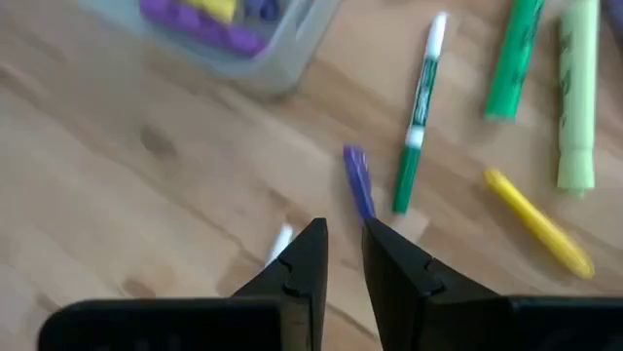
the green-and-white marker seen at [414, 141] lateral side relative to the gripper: Right
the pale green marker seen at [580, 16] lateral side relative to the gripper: Right
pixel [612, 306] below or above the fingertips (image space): Below
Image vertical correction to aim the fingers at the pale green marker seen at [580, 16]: Up
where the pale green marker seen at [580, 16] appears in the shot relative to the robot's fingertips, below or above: Above
